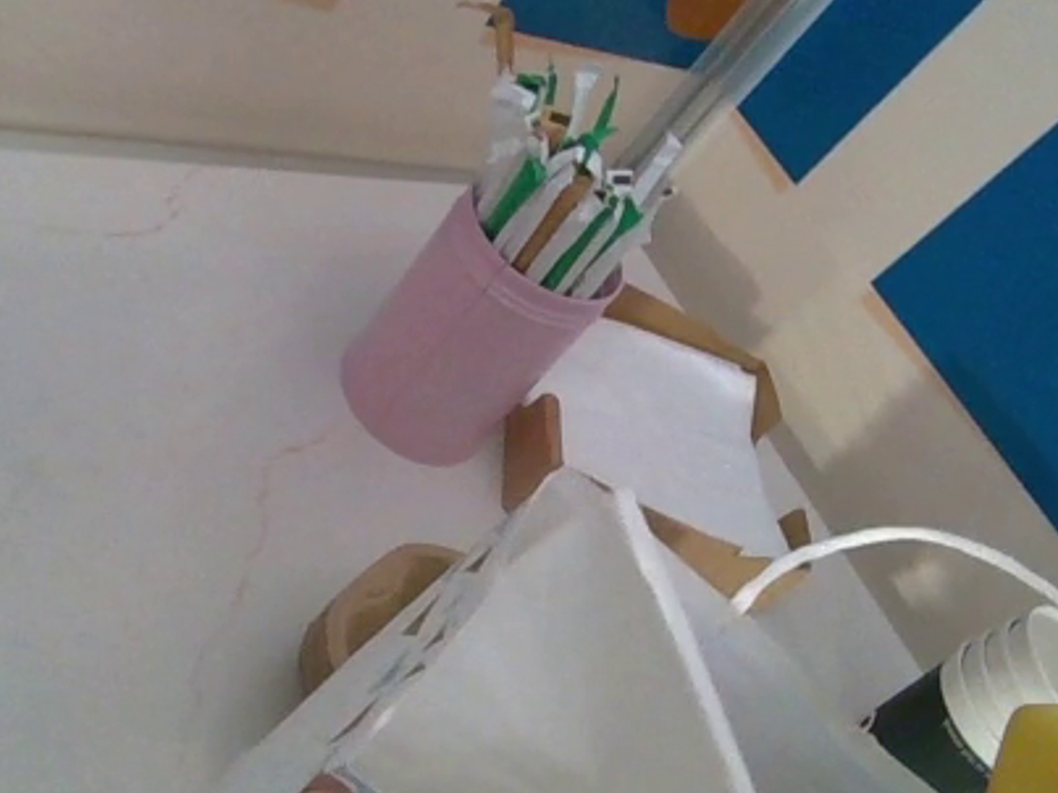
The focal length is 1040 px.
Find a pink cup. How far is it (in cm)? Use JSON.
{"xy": [465, 332], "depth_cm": 56.7}
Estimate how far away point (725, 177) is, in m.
0.957
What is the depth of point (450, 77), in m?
0.800
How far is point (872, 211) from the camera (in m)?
0.854
